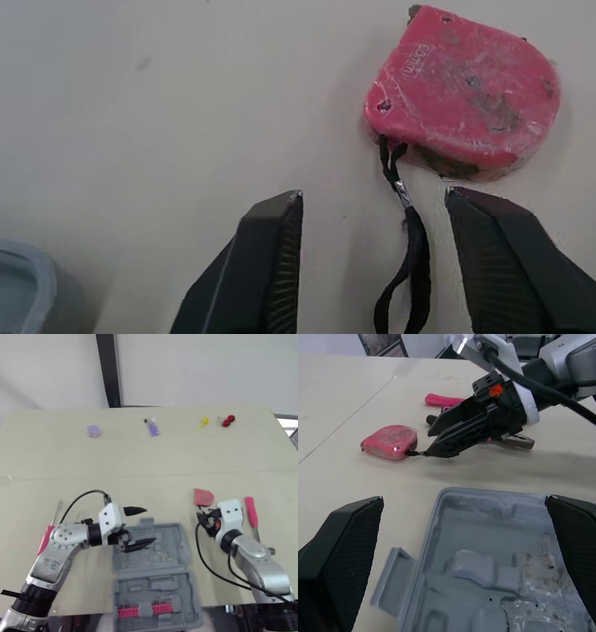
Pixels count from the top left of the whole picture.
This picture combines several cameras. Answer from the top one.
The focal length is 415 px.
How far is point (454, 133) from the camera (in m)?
0.127
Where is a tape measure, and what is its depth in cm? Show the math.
Location: (464, 103)
Edge pixels: (389, 55), (544, 139)
Size in pixels = √((544 − 389)² + (139 − 55)²) = 176 px
True size ≈ 5.7 cm
Distance from the camera = focal length × true size / size in pixels = 415 × 5.7 / 176 = 13.4 cm
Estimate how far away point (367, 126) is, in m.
0.143
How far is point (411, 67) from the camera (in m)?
0.141
